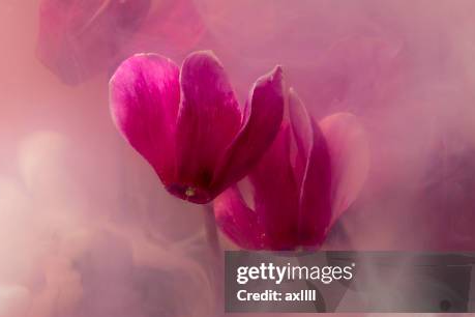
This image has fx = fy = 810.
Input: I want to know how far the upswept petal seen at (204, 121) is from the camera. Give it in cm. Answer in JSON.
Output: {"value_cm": 16.4}
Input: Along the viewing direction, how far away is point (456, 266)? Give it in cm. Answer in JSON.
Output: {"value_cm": 16.9}
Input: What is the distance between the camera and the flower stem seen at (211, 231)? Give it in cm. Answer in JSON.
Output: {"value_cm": 16.8}
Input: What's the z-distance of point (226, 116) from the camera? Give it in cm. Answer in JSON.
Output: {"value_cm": 16.4}
